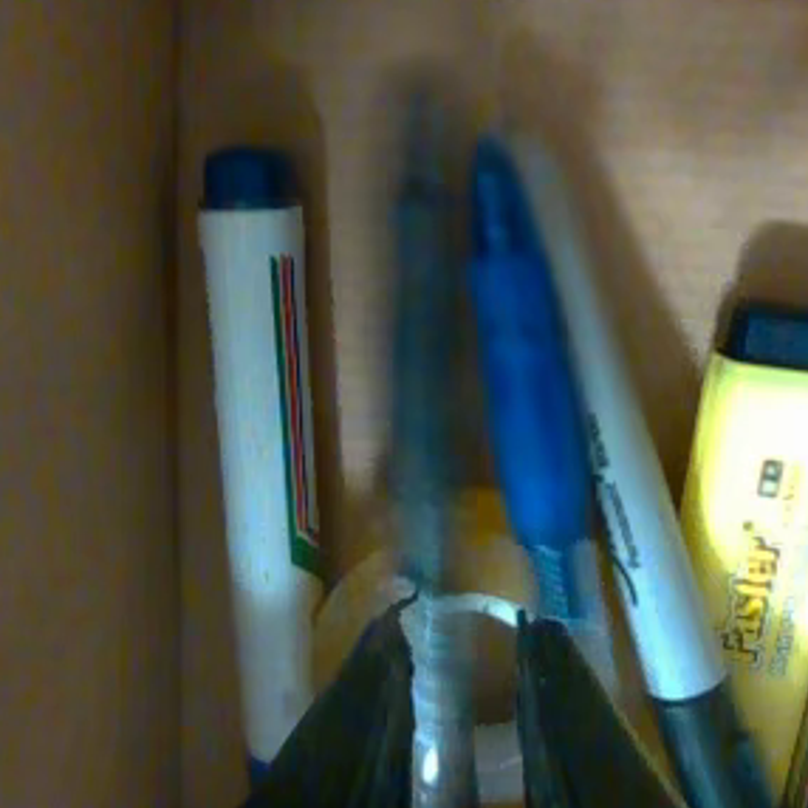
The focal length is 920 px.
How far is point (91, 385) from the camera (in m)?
0.12
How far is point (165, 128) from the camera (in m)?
0.14
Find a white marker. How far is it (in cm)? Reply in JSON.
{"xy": [261, 399], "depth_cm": 13.7}
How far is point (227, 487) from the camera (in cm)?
14.1
